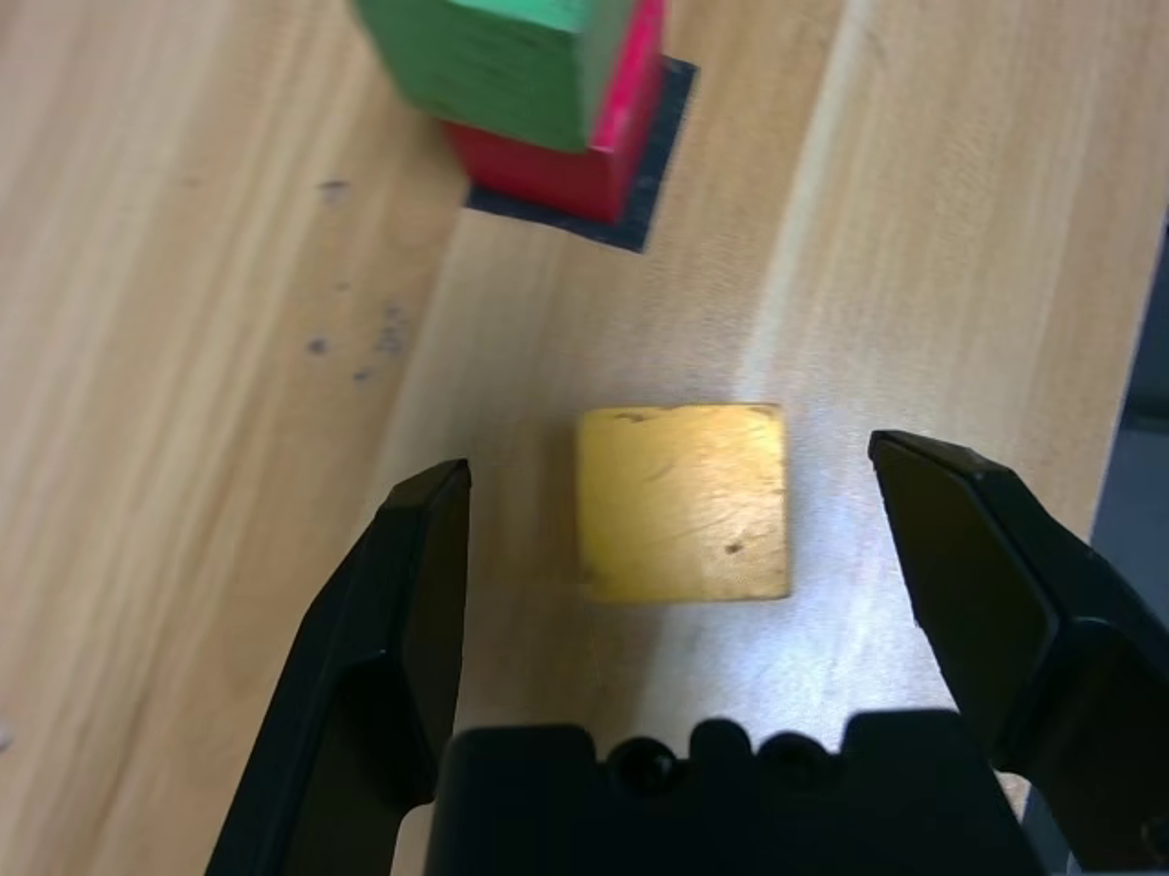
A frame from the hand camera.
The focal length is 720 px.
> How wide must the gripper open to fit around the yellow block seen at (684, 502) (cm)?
~4 cm
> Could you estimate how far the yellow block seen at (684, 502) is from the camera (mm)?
~143 mm
